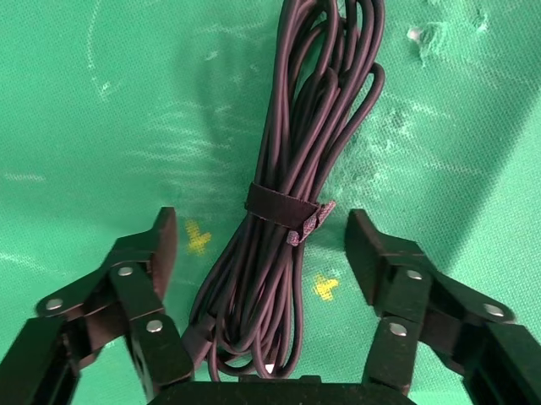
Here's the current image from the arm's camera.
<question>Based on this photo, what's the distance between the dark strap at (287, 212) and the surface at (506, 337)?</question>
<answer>They're about 77 mm apart.</answer>
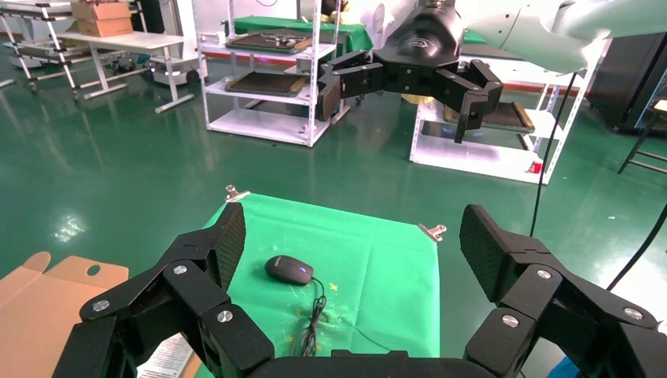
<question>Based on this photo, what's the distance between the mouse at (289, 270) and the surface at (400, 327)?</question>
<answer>They're about 250 mm apart.</answer>
